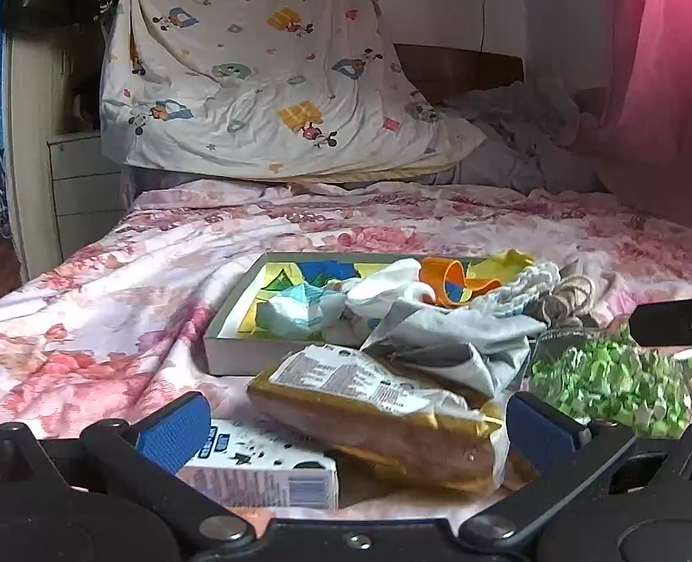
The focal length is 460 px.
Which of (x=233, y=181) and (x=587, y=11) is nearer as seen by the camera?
(x=233, y=181)

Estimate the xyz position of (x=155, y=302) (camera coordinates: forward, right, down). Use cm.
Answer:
(50.3, -22.2, 2.4)

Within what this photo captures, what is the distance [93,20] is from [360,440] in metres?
1.52

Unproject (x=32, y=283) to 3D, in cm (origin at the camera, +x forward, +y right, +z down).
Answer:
(48.5, -40.0, 0.2)

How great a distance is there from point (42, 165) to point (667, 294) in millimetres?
1651

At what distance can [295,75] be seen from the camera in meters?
1.26

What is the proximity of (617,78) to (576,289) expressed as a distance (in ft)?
3.48

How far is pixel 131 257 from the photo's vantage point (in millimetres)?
657

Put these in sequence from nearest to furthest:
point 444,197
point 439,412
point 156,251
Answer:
1. point 439,412
2. point 156,251
3. point 444,197

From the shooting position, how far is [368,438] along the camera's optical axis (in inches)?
9.33

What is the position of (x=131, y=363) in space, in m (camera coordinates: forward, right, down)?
(0.363, -0.186, 0.071)

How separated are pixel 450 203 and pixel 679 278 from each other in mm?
577

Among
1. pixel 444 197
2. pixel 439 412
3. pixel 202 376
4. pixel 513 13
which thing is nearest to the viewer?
pixel 439 412

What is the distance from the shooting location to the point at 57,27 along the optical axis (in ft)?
3.75

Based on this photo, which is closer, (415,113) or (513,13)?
(415,113)

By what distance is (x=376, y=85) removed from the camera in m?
1.24

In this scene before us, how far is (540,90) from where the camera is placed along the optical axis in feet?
4.90

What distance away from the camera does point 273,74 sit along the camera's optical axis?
1.26 meters

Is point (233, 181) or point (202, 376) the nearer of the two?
point (202, 376)

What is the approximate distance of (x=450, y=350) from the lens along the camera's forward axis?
0.926 feet

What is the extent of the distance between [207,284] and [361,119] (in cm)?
79.6

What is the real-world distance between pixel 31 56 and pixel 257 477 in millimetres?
1499

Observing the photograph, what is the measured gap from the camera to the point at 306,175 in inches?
44.09
